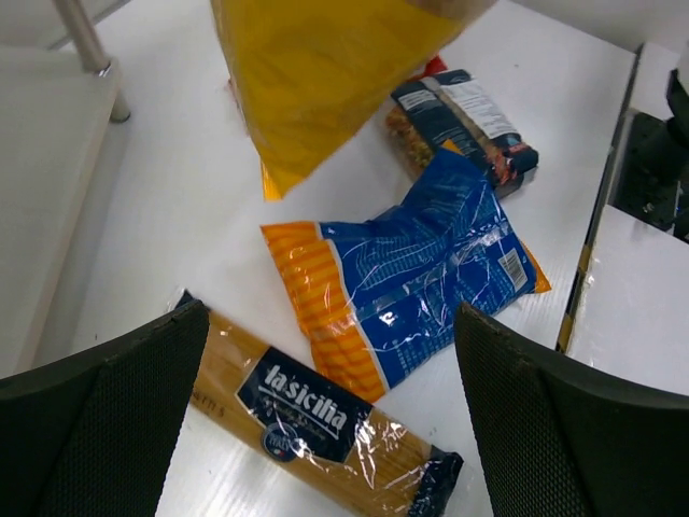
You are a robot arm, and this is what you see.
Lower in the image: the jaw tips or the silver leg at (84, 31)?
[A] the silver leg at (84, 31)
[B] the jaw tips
B
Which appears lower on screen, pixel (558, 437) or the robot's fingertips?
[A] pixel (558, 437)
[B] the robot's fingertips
A
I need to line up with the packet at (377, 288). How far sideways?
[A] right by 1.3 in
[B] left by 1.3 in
A
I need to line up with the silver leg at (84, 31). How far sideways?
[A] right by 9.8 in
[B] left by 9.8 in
B
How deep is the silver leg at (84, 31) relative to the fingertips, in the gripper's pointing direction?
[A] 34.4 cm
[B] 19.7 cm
A
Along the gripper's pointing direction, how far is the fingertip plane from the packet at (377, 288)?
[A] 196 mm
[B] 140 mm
B
